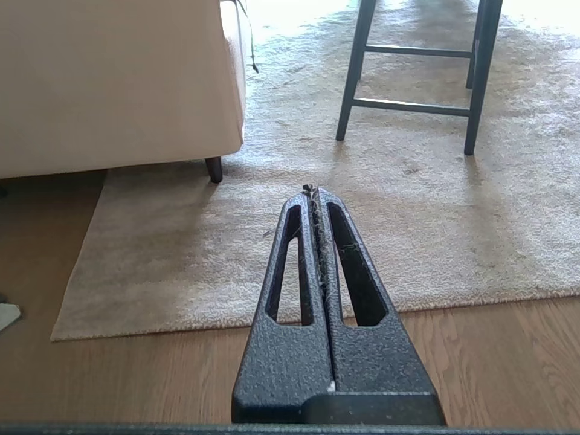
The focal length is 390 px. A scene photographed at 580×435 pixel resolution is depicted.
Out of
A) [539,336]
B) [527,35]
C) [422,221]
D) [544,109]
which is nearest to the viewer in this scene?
[539,336]

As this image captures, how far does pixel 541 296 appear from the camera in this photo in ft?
2.680

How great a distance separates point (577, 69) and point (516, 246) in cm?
88.7

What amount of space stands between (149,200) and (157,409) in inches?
21.78

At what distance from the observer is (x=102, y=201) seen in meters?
1.073

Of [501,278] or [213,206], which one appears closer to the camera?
[501,278]

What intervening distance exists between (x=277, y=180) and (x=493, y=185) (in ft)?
1.880

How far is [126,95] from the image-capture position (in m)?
0.816

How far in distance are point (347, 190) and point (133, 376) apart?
663 millimetres

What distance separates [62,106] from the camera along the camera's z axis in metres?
0.820

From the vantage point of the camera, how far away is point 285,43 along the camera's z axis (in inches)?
63.84

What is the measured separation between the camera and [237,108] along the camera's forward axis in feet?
2.886

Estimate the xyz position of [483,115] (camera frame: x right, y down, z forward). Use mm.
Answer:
(602, -319, 1224)

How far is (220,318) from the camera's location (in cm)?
82.1

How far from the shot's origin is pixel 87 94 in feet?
2.645

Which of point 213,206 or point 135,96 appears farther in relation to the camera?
point 213,206

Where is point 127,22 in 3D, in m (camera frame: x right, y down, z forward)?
(-0.301, -0.360, 0.708)

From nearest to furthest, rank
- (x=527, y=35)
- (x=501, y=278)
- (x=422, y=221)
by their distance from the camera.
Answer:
(x=501, y=278), (x=422, y=221), (x=527, y=35)

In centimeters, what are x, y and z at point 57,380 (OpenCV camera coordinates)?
(-46.7, 32.7, 76.2)

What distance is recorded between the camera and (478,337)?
769 mm

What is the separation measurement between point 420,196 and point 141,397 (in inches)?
31.16

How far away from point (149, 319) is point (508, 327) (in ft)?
2.425

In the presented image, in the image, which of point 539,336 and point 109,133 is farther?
point 109,133
